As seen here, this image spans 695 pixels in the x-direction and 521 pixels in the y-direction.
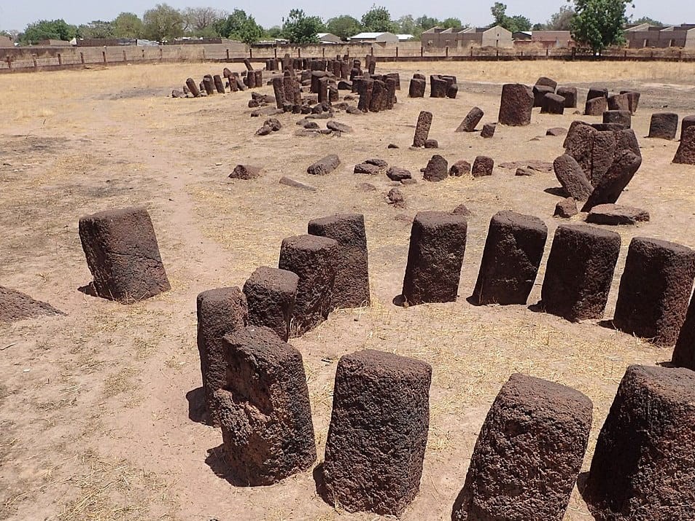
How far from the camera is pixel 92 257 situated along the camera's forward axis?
24.3 ft

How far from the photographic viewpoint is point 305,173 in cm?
1396

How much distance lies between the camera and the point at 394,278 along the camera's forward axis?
8.16 meters

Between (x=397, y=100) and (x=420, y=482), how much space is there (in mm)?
22789

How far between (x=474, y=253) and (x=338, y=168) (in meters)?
6.10

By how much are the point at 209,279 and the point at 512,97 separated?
14.2 metres

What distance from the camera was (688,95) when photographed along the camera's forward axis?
2657 cm

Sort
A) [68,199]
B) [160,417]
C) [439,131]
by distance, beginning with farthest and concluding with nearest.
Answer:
[439,131], [68,199], [160,417]

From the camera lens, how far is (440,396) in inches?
202

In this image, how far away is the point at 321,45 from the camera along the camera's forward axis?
56.0m

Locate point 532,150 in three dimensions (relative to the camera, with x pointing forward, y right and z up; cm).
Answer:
(1548, 507, 302)

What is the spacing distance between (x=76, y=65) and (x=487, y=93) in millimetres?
32701

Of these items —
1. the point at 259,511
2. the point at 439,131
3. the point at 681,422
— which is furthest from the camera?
the point at 439,131

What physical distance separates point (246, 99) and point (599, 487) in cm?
2585

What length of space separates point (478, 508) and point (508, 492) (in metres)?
0.25

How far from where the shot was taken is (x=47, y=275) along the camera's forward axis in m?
8.48

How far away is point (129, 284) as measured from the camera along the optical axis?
289 inches

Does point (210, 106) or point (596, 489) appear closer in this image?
point (596, 489)

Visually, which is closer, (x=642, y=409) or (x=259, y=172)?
(x=642, y=409)

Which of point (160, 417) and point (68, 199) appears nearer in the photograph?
point (160, 417)

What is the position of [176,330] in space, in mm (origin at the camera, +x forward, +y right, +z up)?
(6589, -1940, -795)

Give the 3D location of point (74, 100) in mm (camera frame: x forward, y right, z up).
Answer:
(28481, -13288, 7778)

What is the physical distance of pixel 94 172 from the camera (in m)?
14.7
